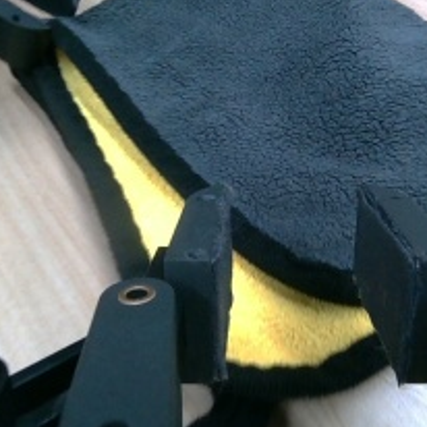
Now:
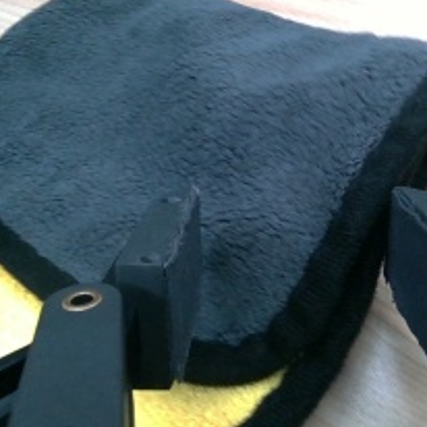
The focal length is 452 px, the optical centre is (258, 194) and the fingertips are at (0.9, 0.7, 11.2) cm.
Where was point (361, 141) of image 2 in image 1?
out of view
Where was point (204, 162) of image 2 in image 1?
[353, 127]
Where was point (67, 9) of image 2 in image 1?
out of view
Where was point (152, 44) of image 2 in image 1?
[308, 10]
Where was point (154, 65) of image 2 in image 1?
[313, 31]
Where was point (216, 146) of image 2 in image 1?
[367, 116]
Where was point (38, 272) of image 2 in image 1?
[191, 184]
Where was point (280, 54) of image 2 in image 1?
out of view
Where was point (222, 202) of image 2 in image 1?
[366, 165]
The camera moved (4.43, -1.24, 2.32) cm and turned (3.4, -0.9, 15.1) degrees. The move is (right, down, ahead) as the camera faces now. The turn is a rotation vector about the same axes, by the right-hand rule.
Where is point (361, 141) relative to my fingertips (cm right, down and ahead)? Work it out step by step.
Match in image 1: out of view, so can't triangulate
Depth ≈ 10.0 cm
Right of the camera = (x - centre x) × depth / focal length = (361 - 258) × 10.0 / 452 = 2.3 cm
Down from the camera = (y - centre y) × depth / focal length = (141 - 194) × 10.0 / 452 = -1.2 cm
From the fingertips = (right, down, depth) - fingertips = (2.3, -1.2, 10.0) - (0.9, 0.7, 11.2) = (1.4, -1.9, -1.2) cm
Would closing now pinch that exact spot? no
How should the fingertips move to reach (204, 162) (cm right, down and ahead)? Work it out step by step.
Match in image 1: (353, 127)
Lens distortion: small
With the camera's turn undone = (353, 127) rotated by (-3.4, 0.9, -15.1) degrees = (342, 131)
Disparity in x = 342 - 204 = 138 px
Pixels from centre = 342 - 258 = 84 px
Depth = (focal length × move right - pixels from centre × move ahead) / disparity = (452 × 4.43 - 84 × 2.32) / 138 = (2002.36 - 194.88) / 138 = 1807.48 / 138 = 13.1 cm
Right of the camera = (x - centre x) × depth / focal length = (204 - 258) × 13.1 / 452 = -1.6 cm
Down from the camera = (y - centre y) × depth / focal length = (162 - 194) × 13.1 / 452 = -0.9 cm
From the fingertips = (right, down, depth) - fingertips = (-1.6, -0.9, 13.1) - (0.9, 0.7, 11.2) = (-2.5, -1.6, 1.9) cm
Would closing now pinch that exact spot? no
